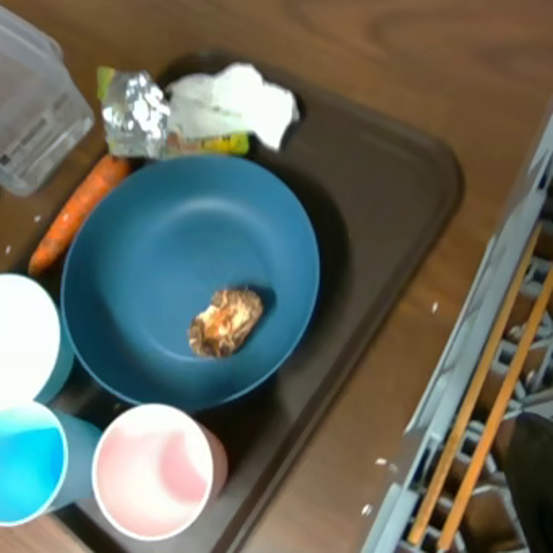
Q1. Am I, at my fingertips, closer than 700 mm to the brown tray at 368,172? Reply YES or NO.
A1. YES

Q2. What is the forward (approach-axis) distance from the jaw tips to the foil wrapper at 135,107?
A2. 423 mm

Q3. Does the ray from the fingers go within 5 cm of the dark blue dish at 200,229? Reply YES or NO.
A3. NO

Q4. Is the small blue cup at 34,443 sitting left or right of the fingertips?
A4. Left

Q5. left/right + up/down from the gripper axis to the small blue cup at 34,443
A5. Left: 153 mm, down: 208 mm

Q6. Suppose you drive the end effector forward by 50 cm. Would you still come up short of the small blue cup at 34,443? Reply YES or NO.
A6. NO

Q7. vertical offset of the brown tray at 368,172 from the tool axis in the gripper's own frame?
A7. Down: 40 mm

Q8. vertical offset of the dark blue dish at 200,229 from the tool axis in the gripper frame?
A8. Down: 87 mm

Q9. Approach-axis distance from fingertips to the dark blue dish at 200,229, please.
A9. 356 mm

